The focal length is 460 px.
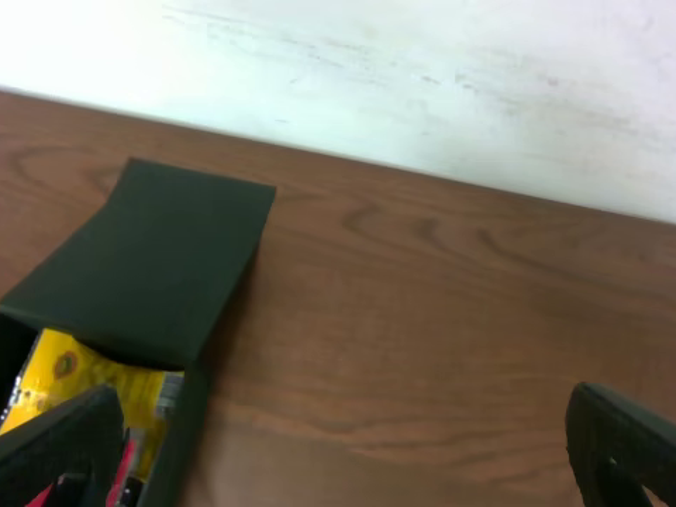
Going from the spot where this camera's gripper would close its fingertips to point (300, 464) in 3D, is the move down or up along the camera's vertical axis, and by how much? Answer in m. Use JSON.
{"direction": "down", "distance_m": 0.175}

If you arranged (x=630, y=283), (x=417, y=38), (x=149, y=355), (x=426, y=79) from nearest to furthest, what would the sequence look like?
(x=149, y=355), (x=417, y=38), (x=426, y=79), (x=630, y=283)

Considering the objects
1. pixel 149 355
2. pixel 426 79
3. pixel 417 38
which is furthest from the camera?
pixel 426 79

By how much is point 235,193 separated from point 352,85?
19.7 centimetres

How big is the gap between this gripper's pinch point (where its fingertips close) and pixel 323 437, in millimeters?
400

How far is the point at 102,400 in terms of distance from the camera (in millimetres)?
88

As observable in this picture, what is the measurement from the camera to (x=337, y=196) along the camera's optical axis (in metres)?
0.59

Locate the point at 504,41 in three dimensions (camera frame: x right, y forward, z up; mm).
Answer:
(163, 443, 207)

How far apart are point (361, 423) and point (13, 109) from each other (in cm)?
62.9

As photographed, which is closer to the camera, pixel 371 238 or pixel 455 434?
pixel 455 434

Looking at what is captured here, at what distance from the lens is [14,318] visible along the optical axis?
0.44 meters

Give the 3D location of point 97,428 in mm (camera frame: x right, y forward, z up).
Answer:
(-45, 86, -33)

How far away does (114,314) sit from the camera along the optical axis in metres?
0.44

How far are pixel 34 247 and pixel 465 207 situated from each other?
532 millimetres

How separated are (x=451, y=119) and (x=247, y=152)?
0.27 meters

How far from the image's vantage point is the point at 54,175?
58.7 centimetres

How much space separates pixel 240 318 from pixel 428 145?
316 mm

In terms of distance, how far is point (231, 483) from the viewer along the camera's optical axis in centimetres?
44.3

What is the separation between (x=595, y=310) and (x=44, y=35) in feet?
2.49

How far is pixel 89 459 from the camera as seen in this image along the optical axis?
0.08 m

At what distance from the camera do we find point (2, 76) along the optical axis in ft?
2.15

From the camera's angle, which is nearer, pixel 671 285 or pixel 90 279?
pixel 90 279

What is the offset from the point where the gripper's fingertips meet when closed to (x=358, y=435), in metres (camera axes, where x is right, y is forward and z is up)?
(0.021, 0.371, -0.152)

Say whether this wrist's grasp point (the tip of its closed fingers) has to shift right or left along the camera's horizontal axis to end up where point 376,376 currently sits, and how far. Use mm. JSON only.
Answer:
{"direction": "right", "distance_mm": 42}

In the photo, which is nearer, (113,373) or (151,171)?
(113,373)

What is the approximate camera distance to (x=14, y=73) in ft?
2.11

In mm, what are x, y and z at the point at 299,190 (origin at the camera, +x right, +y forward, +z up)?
(-50, 591, 81)
